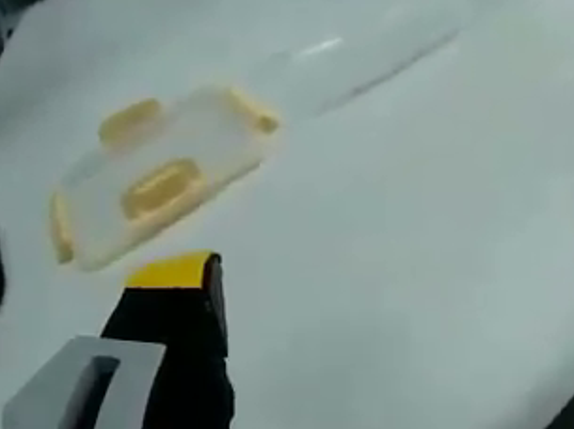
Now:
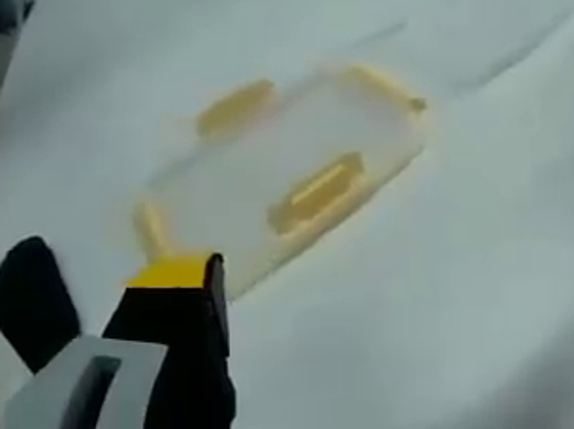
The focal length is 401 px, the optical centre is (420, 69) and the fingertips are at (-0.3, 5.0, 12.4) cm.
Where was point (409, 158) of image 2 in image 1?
[247, 169]
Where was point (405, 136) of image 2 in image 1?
[247, 150]
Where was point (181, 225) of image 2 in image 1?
[82, 211]
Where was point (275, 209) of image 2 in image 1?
[124, 198]
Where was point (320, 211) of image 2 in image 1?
[164, 204]
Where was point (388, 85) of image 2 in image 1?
[245, 105]
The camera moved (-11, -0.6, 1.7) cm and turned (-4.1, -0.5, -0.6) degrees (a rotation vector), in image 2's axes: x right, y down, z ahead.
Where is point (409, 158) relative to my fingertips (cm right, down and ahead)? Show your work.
Match in image 1: (247, 169)
Lens distortion: too large to triangulate
Depth by eye: about 24.1 cm
Right of the camera = (x - centre x) * depth / focal length = (409 - 420) * 24.1 / 401 = -0.7 cm
Down from the camera = (y - centre y) * depth / focal length = (158 - 69) * 24.1 / 401 = 5.3 cm
Offset = (right, down, depth) - fingertips = (-0.7, 5.3, 24.1) - (-0.3, 5.0, 12.4) = (-0.4, 0.3, 11.7) cm
Between the fingers? no
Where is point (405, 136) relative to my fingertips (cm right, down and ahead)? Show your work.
Match in image 1: (247, 150)
Lens distortion: too large to triangulate
Depth by eye: about 25.6 cm
Right of the camera = (x - centre x) * depth / focal length = (405 - 420) * 25.6 / 401 = -1.0 cm
Down from the camera = (y - centre y) * depth / focal length = (136 - 69) * 25.6 / 401 = 4.3 cm
Offset = (right, down, depth) - fingertips = (-1.0, 4.3, 25.6) - (-0.3, 5.0, 12.4) = (-0.7, -0.7, 13.2) cm
Between the fingers? no
